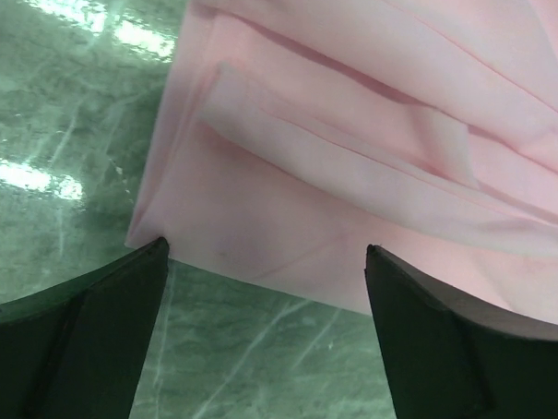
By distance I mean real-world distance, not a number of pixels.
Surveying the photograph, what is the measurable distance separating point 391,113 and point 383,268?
83mm

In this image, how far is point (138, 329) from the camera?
0.394 feet

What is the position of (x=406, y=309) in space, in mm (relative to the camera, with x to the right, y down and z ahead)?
(36, 28, 101)

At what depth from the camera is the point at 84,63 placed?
13.0 centimetres

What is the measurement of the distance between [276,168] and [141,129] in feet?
0.192

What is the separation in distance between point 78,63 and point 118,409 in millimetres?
117

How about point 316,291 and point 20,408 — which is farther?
point 316,291

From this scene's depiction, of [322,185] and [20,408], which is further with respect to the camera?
[322,185]

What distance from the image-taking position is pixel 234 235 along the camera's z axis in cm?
16.7

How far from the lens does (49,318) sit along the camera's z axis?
75mm

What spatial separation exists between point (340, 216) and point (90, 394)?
0.415ft

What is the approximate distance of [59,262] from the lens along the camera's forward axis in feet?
0.487

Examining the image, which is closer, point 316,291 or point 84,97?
point 84,97

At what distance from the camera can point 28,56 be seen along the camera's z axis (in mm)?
125

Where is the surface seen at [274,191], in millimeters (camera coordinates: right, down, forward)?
(-2, -8, 166)

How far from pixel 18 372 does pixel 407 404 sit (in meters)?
0.093

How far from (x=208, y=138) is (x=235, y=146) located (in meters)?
0.012

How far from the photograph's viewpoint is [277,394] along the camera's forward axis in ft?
0.668

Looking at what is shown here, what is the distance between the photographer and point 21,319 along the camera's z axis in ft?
0.228

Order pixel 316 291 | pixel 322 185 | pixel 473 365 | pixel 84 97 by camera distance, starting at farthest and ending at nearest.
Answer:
1. pixel 316 291
2. pixel 322 185
3. pixel 84 97
4. pixel 473 365

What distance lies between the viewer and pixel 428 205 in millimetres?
175

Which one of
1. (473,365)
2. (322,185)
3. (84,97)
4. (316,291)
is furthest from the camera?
(316,291)

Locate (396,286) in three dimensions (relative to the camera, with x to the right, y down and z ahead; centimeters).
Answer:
(3.6, 2.3, 11.0)
